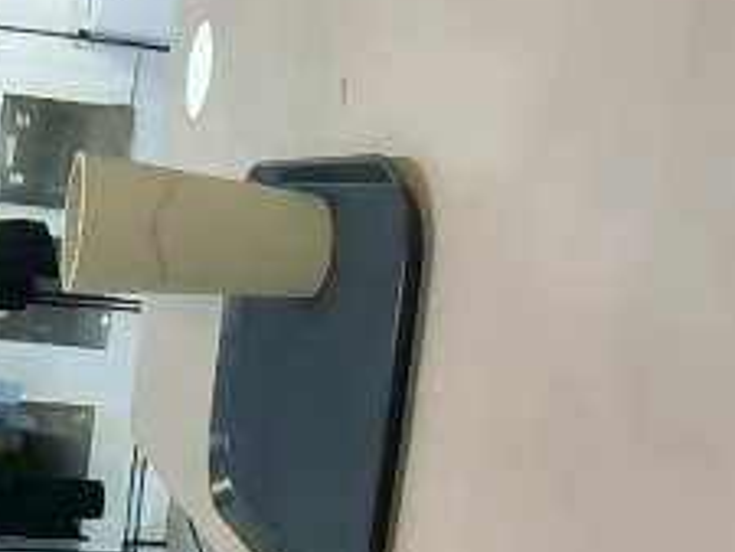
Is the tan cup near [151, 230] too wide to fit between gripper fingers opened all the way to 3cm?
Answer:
yes
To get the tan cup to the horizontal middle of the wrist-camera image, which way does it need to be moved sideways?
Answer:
right
